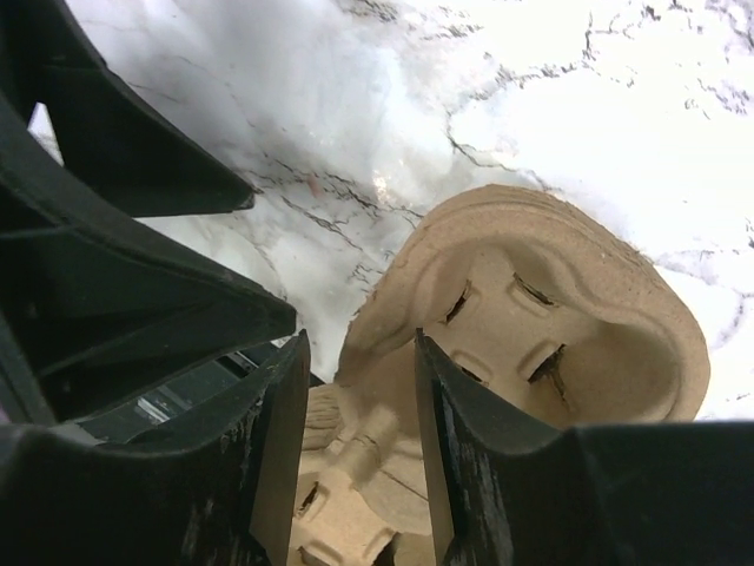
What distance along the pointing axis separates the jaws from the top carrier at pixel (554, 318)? 0.021 m
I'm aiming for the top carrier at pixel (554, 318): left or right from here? right
